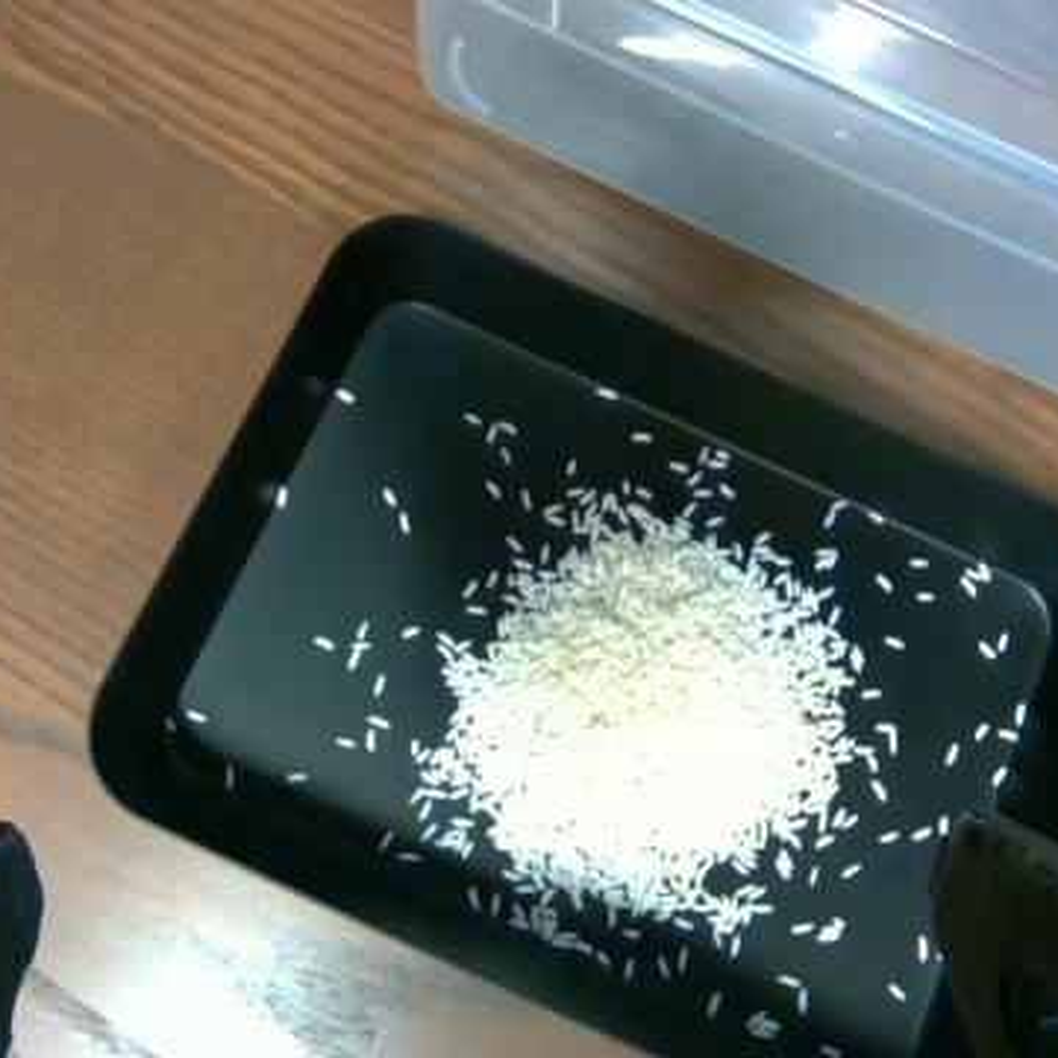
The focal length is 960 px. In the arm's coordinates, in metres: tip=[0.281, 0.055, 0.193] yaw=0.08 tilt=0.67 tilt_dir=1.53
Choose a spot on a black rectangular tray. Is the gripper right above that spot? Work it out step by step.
Black rectangular tray: at (536, 342)
Spot straight below the gripper: (421, 778)
Error right in the image ≈ 0.033 m
Error up in the image ≈ 0.140 m
Image right, in the arm's axes = (cos(yaw), sin(yaw)) = (cos(0.08), sin(0.08)) = (0.997, 0.080)
Image up, in the arm's axes = (-sin(yaw), cos(yaw)) = (-0.080, 0.997)
Move = error right × image right + error up × image up = 0.033 × (0.997, 0.080) + 0.140 × (-0.080, 0.997) = (0.022, 0.142) m
Goal = tip + move = (0.281, 0.055) + (0.022, 0.142) = (0.303, 0.197) m
Distance to move = √(0.022² + 0.142²) = 0.144 m
Lined up (within 0.02 m)? 0.144 ≥ 0.02, so no
